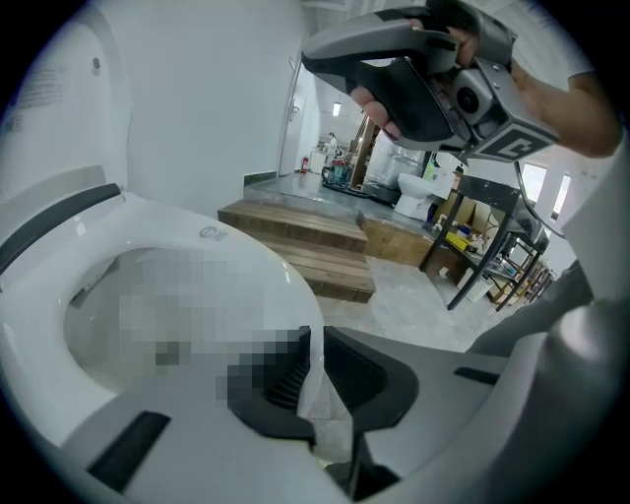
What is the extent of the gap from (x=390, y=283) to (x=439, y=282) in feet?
1.961

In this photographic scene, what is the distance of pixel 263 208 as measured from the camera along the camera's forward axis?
1049mm

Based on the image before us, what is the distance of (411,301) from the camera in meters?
0.813

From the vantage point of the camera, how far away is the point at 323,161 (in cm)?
455.3

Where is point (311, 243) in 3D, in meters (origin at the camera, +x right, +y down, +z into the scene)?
(-0.019, -0.064, 0.943)

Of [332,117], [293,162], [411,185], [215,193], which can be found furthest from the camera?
[332,117]

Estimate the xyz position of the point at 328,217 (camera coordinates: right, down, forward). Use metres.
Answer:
(0.109, -0.290, 1.147)

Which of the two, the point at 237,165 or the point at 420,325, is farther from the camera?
the point at 237,165

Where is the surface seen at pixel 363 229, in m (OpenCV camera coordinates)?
(0.366, -0.178, 1.066)

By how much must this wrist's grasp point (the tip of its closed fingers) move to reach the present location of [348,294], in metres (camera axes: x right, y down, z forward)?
(0.163, 0.152, 0.604)

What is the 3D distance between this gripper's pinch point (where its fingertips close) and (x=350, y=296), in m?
0.658

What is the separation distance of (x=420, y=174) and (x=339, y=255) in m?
1.780

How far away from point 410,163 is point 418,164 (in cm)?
12.4

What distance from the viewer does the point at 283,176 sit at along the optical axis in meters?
2.140

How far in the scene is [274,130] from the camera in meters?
1.324

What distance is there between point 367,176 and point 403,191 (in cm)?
74.9

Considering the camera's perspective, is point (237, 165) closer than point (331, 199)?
Yes

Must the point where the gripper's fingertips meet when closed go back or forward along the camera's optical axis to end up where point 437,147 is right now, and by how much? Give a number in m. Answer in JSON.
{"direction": "back", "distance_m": 0.019}

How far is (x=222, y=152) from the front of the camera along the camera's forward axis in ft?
2.405

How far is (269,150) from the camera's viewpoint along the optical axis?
1.387 m

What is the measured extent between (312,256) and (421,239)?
0.907m

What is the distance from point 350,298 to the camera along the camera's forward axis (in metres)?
0.729

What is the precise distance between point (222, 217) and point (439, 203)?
229.7 centimetres

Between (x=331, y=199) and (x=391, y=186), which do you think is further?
(x=391, y=186)

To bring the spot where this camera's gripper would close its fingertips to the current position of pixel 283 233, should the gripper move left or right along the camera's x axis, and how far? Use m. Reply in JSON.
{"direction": "left", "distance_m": 0.210}

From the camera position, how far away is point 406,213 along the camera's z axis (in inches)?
59.33

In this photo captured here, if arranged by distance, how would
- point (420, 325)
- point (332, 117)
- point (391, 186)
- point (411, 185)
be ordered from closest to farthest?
point (420, 325) → point (411, 185) → point (391, 186) → point (332, 117)
